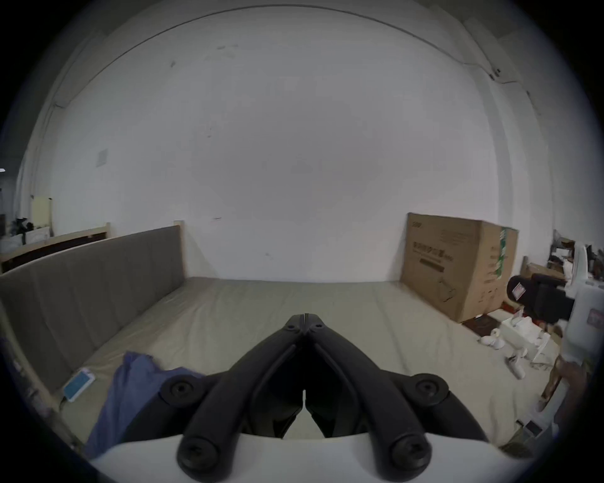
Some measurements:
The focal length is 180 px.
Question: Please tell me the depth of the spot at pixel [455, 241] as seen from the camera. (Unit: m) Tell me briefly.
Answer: The camera is 0.675m from the spot at pixel [455, 241].

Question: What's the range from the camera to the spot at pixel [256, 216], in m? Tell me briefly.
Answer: It's roughly 1.045m from the lens.

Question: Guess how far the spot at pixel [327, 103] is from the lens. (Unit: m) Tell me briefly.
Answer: About 0.921m.

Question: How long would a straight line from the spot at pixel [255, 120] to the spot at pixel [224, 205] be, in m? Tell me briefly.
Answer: Just about 0.572m.

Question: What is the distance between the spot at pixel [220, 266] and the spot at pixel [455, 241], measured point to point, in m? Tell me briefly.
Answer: Roughly 1.366m.

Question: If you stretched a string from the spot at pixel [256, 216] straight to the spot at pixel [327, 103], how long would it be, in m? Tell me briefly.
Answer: The distance is about 0.866m.

